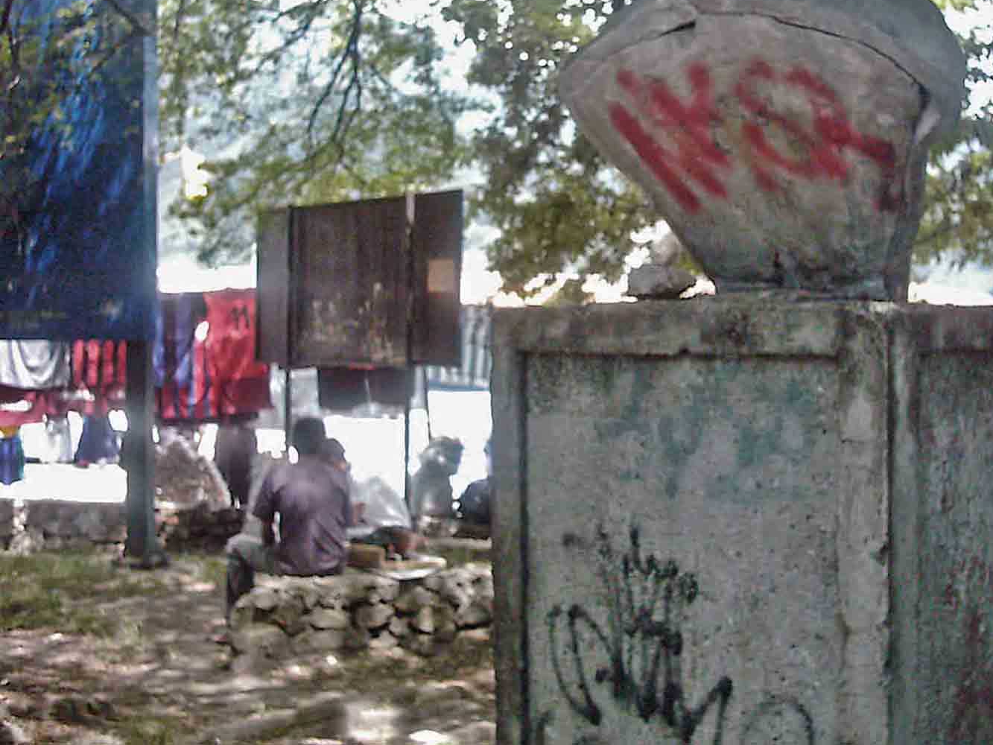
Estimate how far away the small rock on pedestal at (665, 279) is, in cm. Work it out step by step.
Edges: (627, 282), (696, 280)
Actual span ≈ 18.7 cm
Span in pixels = √((696 − 627)² + (282 − 280)²) = 69 px
Focal length ≈ 1390 px
Depth = focal length × actual span ÷ span in pixels = 1390 × 18.7 ÷ 69 = 376.7 cm
